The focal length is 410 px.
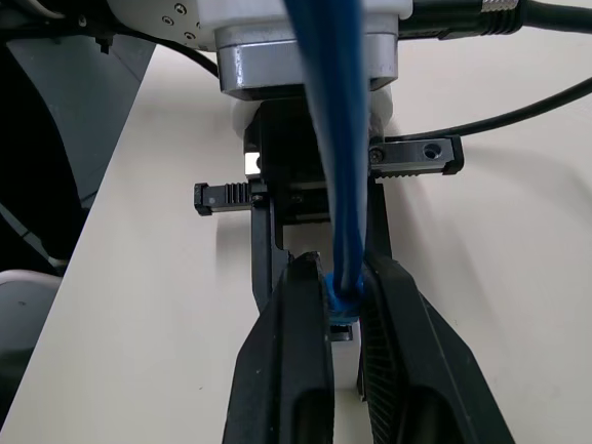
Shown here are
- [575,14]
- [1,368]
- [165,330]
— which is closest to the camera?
[575,14]

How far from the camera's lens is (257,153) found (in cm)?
13.3

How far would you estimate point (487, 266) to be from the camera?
6.96 inches

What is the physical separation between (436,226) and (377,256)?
112 millimetres

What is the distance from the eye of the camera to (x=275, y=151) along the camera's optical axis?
12.6 centimetres

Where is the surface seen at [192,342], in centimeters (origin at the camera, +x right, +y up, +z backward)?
(-4.2, -4.9, -16.1)

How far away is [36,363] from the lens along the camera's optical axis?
0.519ft

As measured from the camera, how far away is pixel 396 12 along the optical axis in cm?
8.7

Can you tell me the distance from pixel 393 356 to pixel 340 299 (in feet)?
0.075

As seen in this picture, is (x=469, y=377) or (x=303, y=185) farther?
(x=303, y=185)

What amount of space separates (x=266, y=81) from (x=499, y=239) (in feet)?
0.463

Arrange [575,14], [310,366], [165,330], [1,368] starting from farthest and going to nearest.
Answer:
[1,368] → [165,330] → [575,14] → [310,366]

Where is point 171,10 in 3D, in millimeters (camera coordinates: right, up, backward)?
(-61, 103, -197)

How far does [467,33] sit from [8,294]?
352 mm

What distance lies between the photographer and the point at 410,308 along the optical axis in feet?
0.230

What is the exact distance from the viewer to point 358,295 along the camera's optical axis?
8.3 centimetres

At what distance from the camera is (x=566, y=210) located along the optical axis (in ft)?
0.622

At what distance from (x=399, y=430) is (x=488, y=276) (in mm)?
131

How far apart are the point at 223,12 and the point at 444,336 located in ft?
0.252

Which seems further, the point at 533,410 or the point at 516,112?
the point at 516,112

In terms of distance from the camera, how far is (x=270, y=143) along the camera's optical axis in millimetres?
128

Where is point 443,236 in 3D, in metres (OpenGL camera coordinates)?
(0.067, -0.007, -0.184)

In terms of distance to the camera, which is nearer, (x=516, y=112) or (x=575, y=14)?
(x=575, y=14)
